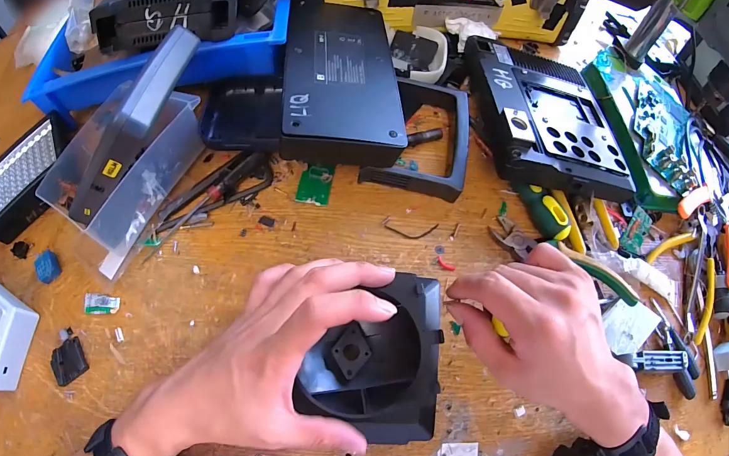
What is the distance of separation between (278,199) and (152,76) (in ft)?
0.52

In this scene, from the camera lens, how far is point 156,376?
0.875 ft

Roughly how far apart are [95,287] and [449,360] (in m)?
0.32

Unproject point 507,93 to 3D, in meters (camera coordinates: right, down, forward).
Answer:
(0.135, -0.131, 0.336)

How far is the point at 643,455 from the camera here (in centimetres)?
19.7

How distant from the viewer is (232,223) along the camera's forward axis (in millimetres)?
324

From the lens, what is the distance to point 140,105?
19.8 cm

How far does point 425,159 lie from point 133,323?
30.4 centimetres

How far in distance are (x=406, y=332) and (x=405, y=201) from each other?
5.01 inches

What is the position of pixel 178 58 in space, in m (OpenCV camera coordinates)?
(-0.126, -0.123, 0.231)

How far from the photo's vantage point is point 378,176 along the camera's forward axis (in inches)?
13.01

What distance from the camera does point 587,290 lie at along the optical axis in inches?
8.91

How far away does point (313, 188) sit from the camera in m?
0.34

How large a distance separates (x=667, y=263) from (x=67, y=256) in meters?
0.64

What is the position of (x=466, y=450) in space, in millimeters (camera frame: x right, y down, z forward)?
(84, 172, 261)

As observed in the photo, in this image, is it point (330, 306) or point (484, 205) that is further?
point (484, 205)

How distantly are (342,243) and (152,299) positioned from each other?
173 mm

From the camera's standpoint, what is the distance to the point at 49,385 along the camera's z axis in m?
0.25

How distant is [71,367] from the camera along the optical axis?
25.9 centimetres
